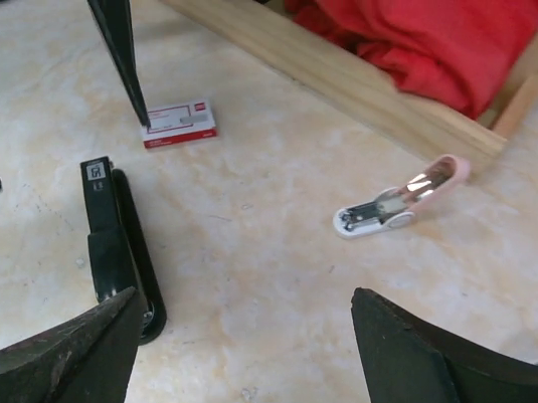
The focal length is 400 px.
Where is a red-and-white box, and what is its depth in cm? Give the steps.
Pixel: (176, 123)
Edge pixels: (143, 129), (213, 116)
Size in the image = √((213 − 143)² + (129 − 116)²) = 71 px
Real size ≈ 6.6 cm
Distance from the camera = focal length × real size / size in the image = 400 × 6.6 / 71 = 37.2 cm
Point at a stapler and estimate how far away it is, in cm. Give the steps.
Pixel: (393, 210)
Edge pixels: (340, 234), (469, 167)
Size in the image = √((469 − 340)² + (234 − 167)²) = 145 px
Real size ≈ 10.9 cm
Distance from the camera = focal length × real size / size in the image = 400 × 10.9 / 145 = 30.1 cm
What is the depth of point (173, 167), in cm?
36.2
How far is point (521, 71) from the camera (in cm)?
34.8
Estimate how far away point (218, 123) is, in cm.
38.4
